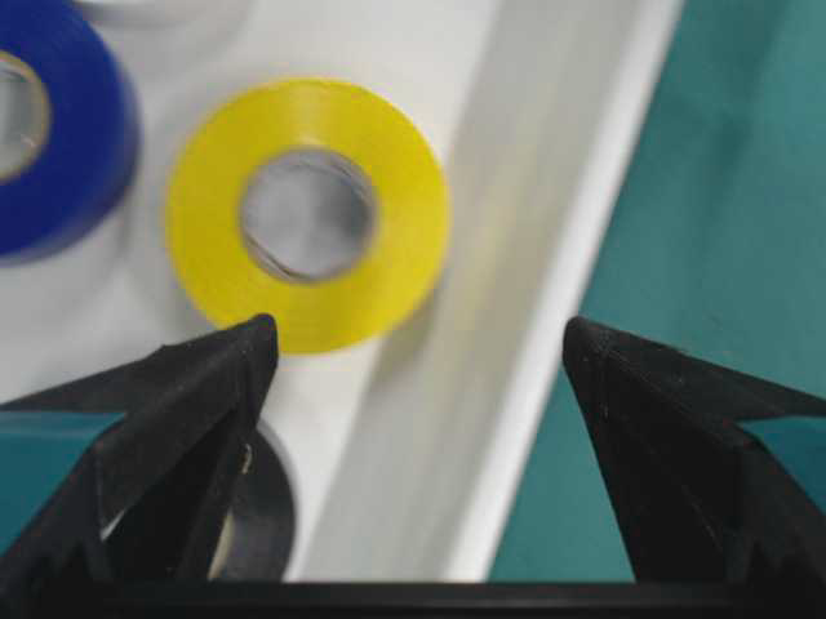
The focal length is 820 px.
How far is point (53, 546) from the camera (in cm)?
9.0
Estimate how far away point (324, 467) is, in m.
0.23
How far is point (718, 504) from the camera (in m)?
0.10
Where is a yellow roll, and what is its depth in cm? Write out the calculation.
Position in the image: (276, 119)
Endpoints: (167, 216), (449, 216)
Apparent size = 449 - 167 = 282 px
Real size: about 7.2 cm
Distance from the camera = focal length * real size / apparent size = 820 * 7.2 / 282 = 20.9 cm
